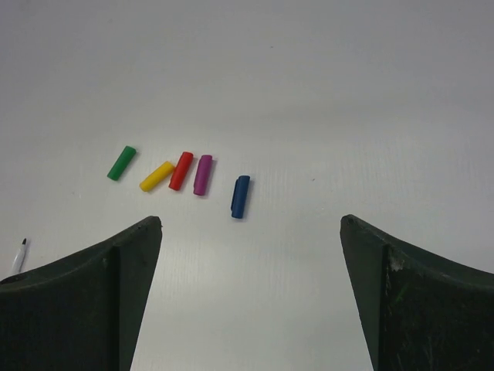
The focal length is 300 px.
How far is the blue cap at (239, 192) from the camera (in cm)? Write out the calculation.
Actual size ≈ 4.2 cm
Edges: (235, 218), (243, 176)
Size in pixels = √((243 - 235)² + (218 - 176)²) = 43 px
Depth = focal length · actual size / size in pixels = 300 · 4.2 / 43 = 29.3 cm
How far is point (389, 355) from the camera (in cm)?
9.8
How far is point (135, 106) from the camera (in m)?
0.361
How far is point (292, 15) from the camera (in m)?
0.347
